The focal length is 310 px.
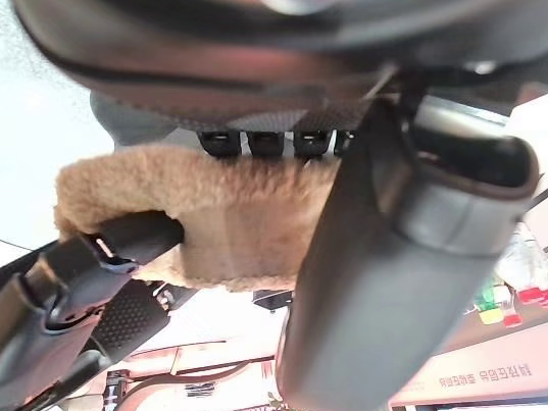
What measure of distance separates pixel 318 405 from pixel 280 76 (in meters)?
0.093

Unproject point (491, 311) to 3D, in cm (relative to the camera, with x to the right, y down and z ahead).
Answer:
(35.8, 17.5, 48.8)

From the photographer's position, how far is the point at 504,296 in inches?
20.01

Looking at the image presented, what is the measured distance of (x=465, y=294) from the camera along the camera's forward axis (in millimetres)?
62

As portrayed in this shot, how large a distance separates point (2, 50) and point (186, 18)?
2.641 feet

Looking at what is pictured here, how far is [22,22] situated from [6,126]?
937mm

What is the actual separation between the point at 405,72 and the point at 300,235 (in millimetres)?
85

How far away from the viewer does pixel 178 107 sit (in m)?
0.070

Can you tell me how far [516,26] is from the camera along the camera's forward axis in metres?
0.048

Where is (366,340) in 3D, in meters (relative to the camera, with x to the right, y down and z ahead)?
(0.023, 0.033, 0.075)

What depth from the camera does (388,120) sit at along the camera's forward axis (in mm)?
59

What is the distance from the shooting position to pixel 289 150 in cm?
11.9

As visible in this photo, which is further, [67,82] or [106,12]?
[67,82]

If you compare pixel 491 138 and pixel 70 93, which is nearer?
pixel 491 138

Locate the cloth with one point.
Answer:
[228, 220]

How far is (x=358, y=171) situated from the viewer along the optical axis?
6.2 centimetres

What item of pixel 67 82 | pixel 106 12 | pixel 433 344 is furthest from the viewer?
pixel 67 82

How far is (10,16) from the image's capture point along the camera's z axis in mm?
576
